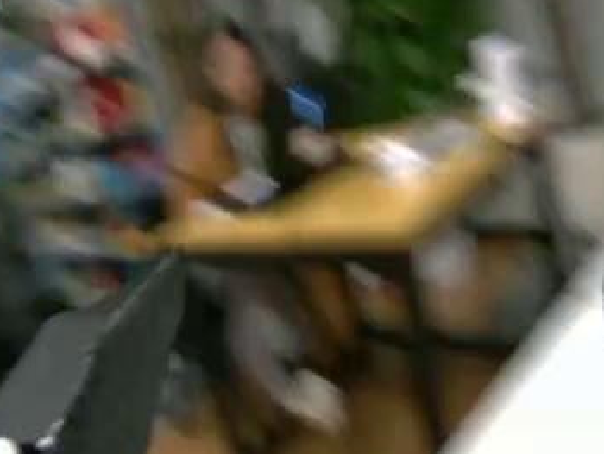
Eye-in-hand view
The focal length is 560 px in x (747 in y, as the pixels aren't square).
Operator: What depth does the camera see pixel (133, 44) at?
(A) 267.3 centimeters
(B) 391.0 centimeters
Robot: A
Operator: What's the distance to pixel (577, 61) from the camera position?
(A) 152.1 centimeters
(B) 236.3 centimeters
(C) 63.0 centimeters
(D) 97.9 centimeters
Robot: B
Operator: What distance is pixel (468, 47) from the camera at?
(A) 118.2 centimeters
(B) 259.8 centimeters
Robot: B
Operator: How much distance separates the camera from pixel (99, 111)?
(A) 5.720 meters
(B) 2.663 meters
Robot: B
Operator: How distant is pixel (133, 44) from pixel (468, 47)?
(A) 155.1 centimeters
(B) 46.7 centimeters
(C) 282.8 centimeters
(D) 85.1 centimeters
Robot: A
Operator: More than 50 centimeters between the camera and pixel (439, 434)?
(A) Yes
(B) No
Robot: A
